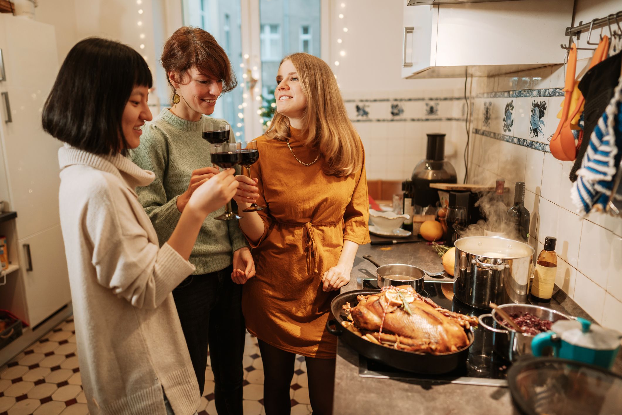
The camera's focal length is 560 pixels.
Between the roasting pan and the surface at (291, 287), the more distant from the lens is the surface at (291, 287).
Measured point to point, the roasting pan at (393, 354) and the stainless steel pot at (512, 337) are 0.32 m apart.
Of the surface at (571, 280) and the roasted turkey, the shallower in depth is the roasted turkey.
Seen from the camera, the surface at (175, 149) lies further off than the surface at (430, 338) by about 0.51 m.
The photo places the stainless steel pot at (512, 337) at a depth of 1.45 m.
